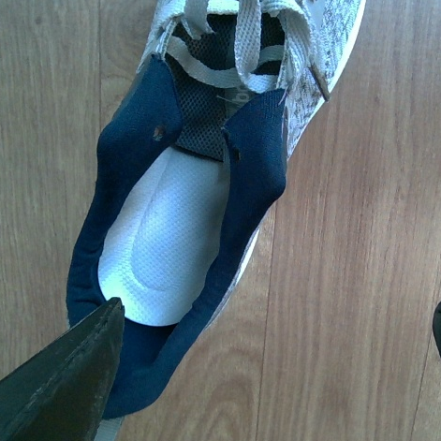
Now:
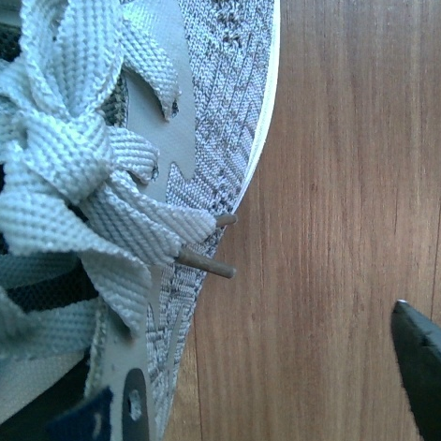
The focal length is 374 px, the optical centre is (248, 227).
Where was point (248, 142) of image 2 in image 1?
[344, 42]
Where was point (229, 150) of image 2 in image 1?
[335, 39]
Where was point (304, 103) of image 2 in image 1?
[377, 38]
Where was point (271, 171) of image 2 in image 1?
[347, 85]
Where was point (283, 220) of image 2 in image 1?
[351, 123]
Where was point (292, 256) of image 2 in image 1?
[354, 151]
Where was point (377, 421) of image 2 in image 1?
[403, 294]
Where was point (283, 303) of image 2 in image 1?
[343, 187]
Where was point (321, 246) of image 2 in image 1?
[376, 146]
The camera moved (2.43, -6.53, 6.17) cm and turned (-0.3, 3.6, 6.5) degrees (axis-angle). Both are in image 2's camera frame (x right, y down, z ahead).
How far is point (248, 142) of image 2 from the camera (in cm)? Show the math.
Match in image 1: (344, 42)
Lens distortion: small
With the camera's turn undone = (344, 42) rotated by (0.3, -3.6, -6.5) degrees = (298, 34)
Shift in y = 34 - 142 = -108 px
Pixels from centre = 34 - 227 = -193 px
Depth = (focal length * move down - pixels from centre * move ahead) / shift = (374 * (-6.53) - (-193) * 6.17) / (-108) = (-2442.22 - (-1190.81)) / (-108) = -1251.41 / (-108) = 11.6 cm
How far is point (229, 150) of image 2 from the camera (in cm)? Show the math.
Match in image 1: (335, 39)
Lens distortion: small
With the camera's turn undone = (335, 39) rotated by (0.3, -3.6, -6.5) degrees = (289, 31)
Shift in y = 31 - 150 = -119 px
Pixels from centre = 31 - 227 = -196 px
Depth = (focal length * move down - pixels from centre * move ahead) / shift = (374 * (-6.53) - (-196) * 6.17) / (-119) = (-2442.22 - (-1209.32)) / (-119) = -1232.9 / (-119) = 10.4 cm
